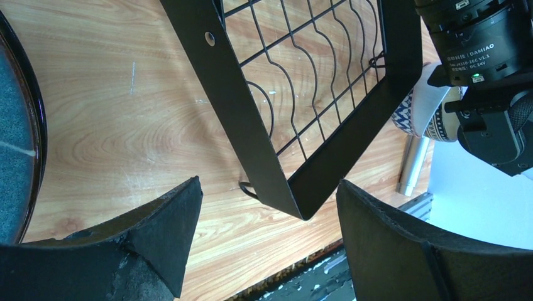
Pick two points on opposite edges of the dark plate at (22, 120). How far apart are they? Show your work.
Actual span ≈ 8.1 cm
Edges: (23, 50), (23, 237)
Span in the image = 237 − 50 = 187 px
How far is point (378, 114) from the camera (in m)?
0.345
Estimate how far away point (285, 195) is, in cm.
20.9
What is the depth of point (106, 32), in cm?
16.9
